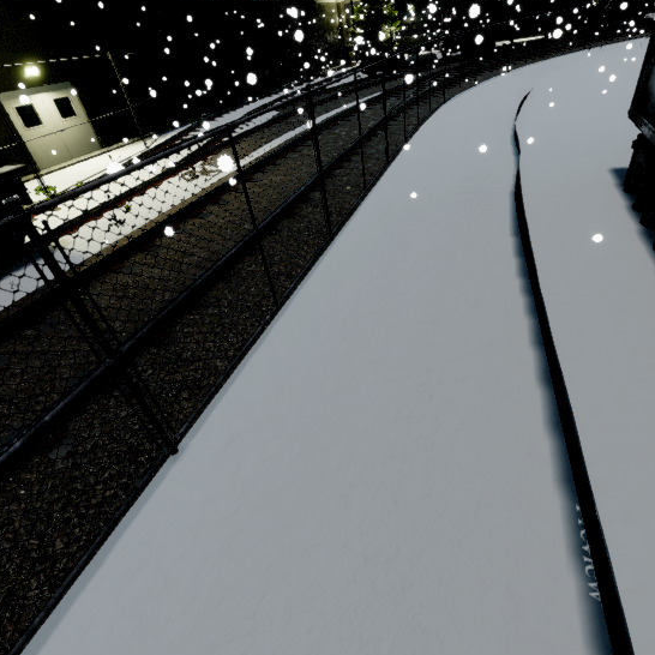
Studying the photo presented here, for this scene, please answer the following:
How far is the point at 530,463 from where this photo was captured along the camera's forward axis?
3.12 m

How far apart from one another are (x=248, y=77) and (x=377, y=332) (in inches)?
216

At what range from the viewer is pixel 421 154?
31.8ft

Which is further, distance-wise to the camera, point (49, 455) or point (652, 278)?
point (652, 278)

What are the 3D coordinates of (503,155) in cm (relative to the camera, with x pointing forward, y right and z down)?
(925, 431, -421)

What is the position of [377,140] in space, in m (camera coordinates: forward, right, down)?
(10.77, 1.42, -5.25)

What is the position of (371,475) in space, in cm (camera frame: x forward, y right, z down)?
(312, 36, 121)

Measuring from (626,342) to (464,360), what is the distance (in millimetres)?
1445

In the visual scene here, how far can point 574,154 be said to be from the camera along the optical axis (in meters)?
7.63

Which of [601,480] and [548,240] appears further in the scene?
[548,240]

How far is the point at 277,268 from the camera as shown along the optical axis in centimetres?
562

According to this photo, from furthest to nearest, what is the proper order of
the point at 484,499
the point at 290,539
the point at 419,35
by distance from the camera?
the point at 419,35
the point at 484,499
the point at 290,539

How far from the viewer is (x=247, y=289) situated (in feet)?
17.1

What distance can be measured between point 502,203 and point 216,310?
5842mm

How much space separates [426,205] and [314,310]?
373cm

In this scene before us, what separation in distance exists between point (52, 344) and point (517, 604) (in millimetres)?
5367

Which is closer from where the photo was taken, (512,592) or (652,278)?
(512,592)

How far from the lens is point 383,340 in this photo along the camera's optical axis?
14.0 ft

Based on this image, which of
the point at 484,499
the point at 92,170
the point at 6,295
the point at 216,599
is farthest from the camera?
the point at 92,170

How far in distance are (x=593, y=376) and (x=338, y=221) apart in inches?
188

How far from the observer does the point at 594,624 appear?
2.25 meters

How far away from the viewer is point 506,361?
160 inches

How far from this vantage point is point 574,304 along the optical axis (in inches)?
153
